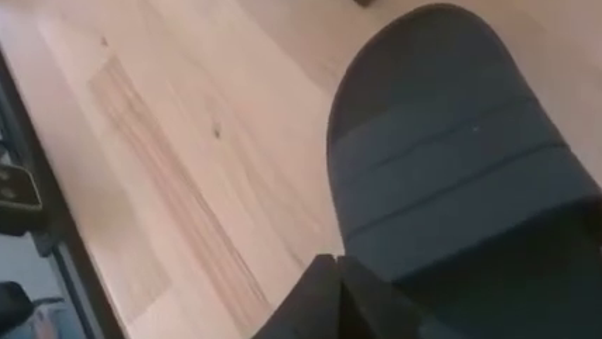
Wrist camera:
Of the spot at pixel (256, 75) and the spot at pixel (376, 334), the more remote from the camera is the spot at pixel (256, 75).
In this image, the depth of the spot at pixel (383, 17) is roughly 25 cm.
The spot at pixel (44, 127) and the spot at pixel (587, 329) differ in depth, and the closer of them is the spot at pixel (587, 329).
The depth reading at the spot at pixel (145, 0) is 35 cm.
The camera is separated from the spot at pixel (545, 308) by 15 cm.
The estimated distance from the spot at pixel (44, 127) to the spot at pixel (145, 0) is 13 cm.
